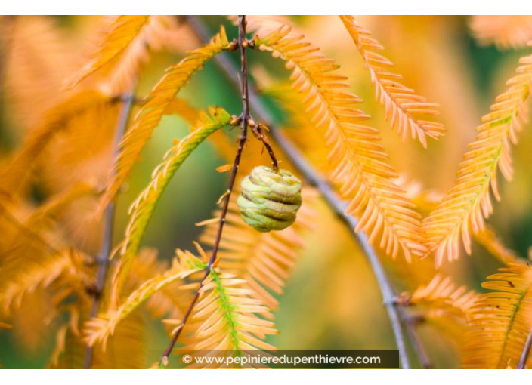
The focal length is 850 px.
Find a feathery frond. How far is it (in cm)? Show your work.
Position in the image: (351, 147)
Edge pixels: (283, 27), (409, 258)
Apparent span = √((409 − 283)² + (258 − 27)²) = 263 px
Real span ≈ 7.9 cm
Distance = focal length × real span / apparent span = 850 × 7.9 / 263 = 25.5 cm
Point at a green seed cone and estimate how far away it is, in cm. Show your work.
Position in the image: (269, 199)
Edge pixels: (256, 229), (283, 170)
Apparent span = √((283 − 256)² + (229 − 170)²) = 65 px
Real span ≈ 1.9 cm
Distance = focal length × real span / apparent span = 850 × 1.9 / 65 = 24.8 cm
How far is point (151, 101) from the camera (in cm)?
25.6
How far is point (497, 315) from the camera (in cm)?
27.0
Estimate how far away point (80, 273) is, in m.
0.34
